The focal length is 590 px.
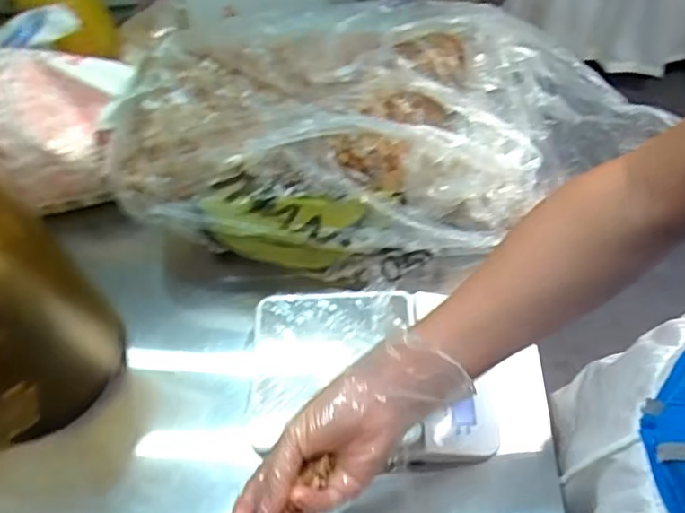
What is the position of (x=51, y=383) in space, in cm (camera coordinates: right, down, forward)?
(-26.7, 11.9, 56.1)

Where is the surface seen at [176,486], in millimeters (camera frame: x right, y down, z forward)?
(-178, 250, 636)

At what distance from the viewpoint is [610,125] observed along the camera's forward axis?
0.59 metres

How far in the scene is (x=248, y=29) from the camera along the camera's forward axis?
604mm

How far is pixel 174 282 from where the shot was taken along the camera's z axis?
0.67m

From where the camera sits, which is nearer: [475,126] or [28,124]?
[475,126]

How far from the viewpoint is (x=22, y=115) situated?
2.095 feet

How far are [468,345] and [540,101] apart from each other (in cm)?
33.1

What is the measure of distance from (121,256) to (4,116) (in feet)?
0.78

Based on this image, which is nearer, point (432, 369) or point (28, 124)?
point (432, 369)

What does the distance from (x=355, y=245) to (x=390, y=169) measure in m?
0.09

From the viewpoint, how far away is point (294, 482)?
366 millimetres

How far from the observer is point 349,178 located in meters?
0.54

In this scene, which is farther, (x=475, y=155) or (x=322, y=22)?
(x=322, y=22)

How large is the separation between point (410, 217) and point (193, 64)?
0.28 meters

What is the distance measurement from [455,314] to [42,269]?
34.5 centimetres

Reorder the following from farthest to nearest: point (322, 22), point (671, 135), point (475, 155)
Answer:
point (322, 22), point (475, 155), point (671, 135)

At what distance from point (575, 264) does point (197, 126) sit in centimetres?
36.9

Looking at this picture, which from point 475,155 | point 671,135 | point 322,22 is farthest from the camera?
point 322,22

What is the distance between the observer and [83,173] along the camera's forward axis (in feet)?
2.22

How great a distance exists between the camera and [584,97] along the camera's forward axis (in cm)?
60.2

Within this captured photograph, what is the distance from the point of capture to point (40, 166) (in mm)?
659

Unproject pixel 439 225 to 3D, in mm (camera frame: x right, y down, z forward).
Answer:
(91, -28, 543)
